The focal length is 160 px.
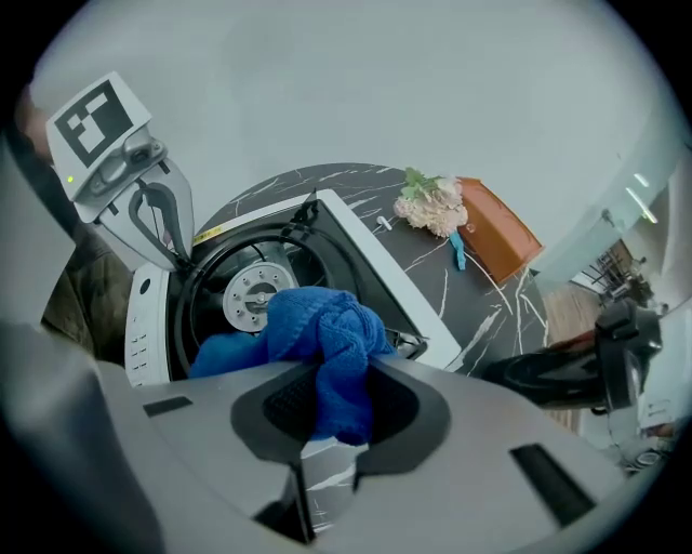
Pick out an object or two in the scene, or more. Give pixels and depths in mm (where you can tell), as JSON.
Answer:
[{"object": "blue cloth", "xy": [319, 330]}, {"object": "burner", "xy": [254, 298], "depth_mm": 137}]

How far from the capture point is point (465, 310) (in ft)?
0.732

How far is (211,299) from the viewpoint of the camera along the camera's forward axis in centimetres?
12.9

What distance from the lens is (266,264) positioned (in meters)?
0.149

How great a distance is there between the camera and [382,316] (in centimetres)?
12.8

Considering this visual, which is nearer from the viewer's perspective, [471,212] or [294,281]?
[294,281]

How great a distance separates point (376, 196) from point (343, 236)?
9.88 inches

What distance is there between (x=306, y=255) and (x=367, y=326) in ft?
0.302

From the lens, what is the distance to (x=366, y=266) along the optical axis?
0.508ft

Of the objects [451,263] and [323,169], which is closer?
[451,263]

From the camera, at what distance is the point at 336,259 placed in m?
0.156

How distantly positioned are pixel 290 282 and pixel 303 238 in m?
0.052

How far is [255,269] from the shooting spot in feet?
0.481

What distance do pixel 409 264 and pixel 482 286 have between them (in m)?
0.152

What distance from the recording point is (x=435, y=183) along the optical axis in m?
0.250

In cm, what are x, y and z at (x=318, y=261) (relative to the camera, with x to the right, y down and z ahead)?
(-2.6, -1.1, 15.1)

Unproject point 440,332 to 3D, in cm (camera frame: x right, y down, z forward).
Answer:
(8.2, 5.2, 12.5)

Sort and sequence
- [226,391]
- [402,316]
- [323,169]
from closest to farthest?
1. [226,391]
2. [402,316]
3. [323,169]
